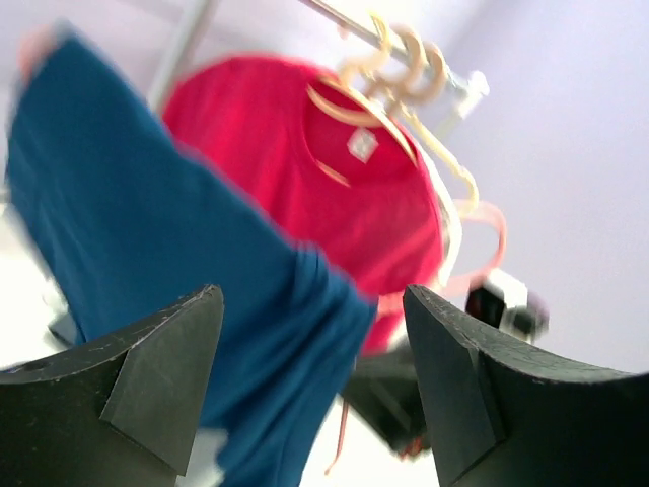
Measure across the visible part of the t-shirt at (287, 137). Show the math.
Physical size ≈ 39.5 cm
Endpoints: (206, 68), (439, 265)
Apparent size = √((439 - 206)² + (265 - 68)²) = 305 px
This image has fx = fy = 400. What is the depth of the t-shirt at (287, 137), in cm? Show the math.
Distance from the camera = focal length · physical size / apparent size = 400 · 39.5 / 305 = 51.8 cm
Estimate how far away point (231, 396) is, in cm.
23.8
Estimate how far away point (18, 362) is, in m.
0.462
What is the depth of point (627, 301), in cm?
62.7
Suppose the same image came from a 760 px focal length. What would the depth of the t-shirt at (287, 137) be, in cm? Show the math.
Distance from the camera = focal length · physical size / apparent size = 760 · 39.5 / 305 = 98.4 cm
